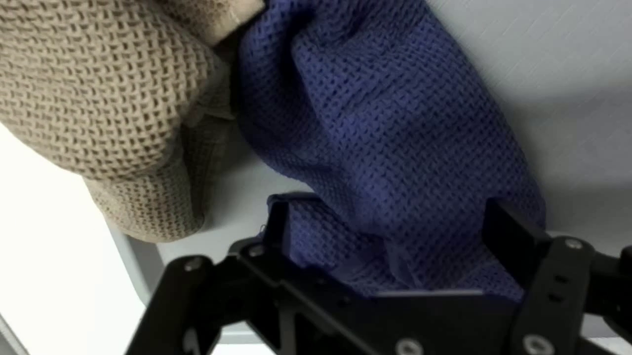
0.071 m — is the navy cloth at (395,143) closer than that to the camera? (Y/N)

N

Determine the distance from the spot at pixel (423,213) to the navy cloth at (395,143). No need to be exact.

I get 0.03 m.

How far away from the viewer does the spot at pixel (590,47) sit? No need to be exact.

It's 0.18 m away.

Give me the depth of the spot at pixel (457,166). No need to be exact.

Its depth is about 0.17 m.

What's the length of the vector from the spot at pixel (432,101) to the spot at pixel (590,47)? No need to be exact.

It comes to 0.09 m.

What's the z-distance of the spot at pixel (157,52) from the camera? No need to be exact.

The depth is 0.14 m.

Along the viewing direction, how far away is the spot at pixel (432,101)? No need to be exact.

It's about 0.16 m away.

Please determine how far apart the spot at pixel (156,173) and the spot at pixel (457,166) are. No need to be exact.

The distance is about 0.14 m.

